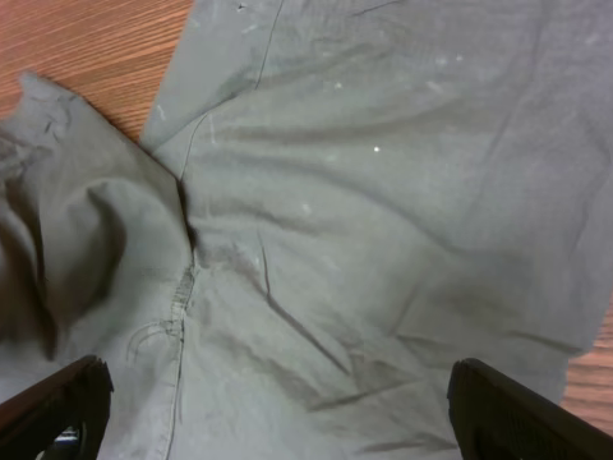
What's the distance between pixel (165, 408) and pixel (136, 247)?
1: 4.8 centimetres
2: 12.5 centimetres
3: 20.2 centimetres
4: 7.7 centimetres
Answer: 2
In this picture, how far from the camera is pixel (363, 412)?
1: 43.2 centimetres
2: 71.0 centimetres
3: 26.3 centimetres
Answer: 3
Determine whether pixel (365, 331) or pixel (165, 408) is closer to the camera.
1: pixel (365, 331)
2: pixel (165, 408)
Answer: 1
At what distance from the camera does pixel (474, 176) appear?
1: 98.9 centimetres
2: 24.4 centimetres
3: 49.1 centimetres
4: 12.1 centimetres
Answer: 2
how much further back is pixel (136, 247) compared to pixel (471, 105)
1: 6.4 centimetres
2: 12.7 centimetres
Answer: 1
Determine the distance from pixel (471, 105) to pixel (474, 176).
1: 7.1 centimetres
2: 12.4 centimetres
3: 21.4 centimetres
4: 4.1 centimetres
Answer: 4
